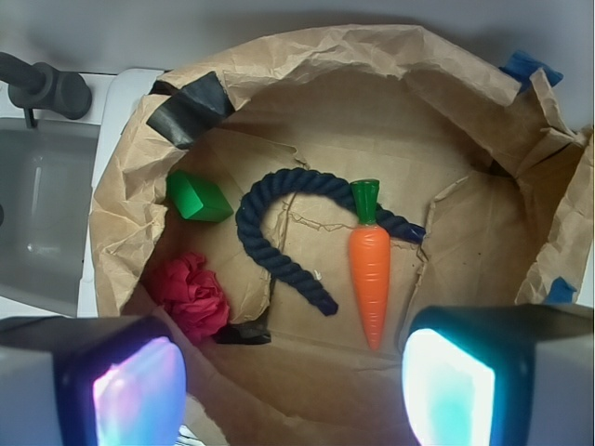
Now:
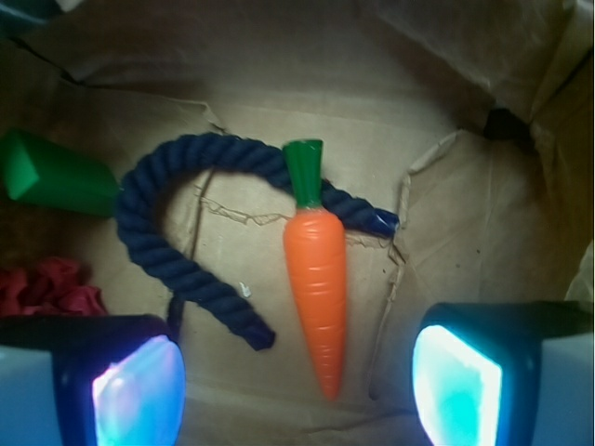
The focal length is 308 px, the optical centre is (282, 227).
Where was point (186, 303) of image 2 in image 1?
[276, 283]
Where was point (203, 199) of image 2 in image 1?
[289, 212]
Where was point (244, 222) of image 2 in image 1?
[318, 229]
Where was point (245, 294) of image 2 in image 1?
[318, 277]
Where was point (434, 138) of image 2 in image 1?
[453, 173]
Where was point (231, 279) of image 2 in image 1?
[308, 267]
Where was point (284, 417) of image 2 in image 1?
[341, 361]
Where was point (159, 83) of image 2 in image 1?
[255, 125]
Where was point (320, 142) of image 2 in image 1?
[377, 182]
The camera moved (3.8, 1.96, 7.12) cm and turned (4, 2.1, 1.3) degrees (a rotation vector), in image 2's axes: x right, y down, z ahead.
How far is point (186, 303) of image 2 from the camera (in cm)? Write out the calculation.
Match in image 1: (276, 283)
Lens distortion: small
Corrected for the turn = (276, 283) rotated by (-4, -2.1, -1.3) degrees = (266, 306)
Shift in x = 266 - 186 = 80 px
Pixels from centre = 266 - 282 = -16 px
Depth = (focal length * move right - pixels from centre * move ahead) / shift = (308 * 3.8 - (-16) * 7.12) / 80 = (1170.4 - (-113.92)) / 80 = 1284.32 / 80 = 16.1 cm
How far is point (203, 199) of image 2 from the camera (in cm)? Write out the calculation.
Match in image 1: (289, 212)
Lens distortion: small
Corrected for the turn = (289, 212) rotated by (-4, -2.1, -1.3) degrees = (278, 233)
Shift in x = 278 - 203 = 75 px
Pixels from centre = 278 - 282 = -4 px
Depth = (focal length * move right - pixels from centre * move ahead) / shift = (308 * 3.8 - (-4) * 7.12) / 75 = (1170.4 - (-28.48)) / 75 = 1198.88 / 75 = 16.0 cm
